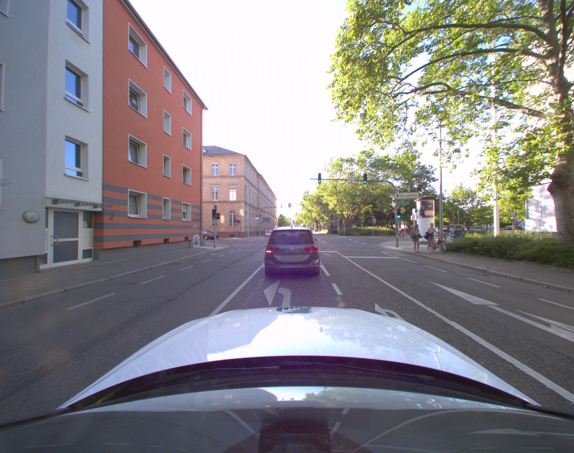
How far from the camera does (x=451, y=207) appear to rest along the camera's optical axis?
38.8 metres

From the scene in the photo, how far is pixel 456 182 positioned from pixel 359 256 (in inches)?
1749

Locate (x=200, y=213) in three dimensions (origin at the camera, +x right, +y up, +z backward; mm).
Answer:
(-7822, 1000, -18527)

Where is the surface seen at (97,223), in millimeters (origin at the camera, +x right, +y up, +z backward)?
(-8367, 67, -9273)

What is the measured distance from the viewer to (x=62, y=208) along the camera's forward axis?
317 inches

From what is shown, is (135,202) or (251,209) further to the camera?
(251,209)

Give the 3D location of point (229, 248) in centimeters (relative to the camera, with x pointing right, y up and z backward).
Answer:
(-488, -185, -1691)

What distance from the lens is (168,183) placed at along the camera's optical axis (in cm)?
1395

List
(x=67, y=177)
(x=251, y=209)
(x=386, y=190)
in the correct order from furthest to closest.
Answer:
(x=251, y=209)
(x=386, y=190)
(x=67, y=177)

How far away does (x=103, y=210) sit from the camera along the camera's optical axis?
30.6 ft

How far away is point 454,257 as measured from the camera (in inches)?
425

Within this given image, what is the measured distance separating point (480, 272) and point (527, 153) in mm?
5956

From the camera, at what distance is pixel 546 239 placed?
28.5 feet

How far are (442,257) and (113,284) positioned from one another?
13602mm

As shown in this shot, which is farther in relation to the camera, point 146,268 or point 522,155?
point 522,155

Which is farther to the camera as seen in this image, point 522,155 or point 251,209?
point 251,209

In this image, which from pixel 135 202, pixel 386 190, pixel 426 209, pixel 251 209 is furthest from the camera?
pixel 251 209

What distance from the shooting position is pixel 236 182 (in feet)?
117

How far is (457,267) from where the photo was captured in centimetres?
883

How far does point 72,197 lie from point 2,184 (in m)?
1.96

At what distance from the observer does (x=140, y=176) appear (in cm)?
1152

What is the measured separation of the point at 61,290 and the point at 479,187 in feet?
62.6

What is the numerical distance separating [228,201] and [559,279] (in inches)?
1375
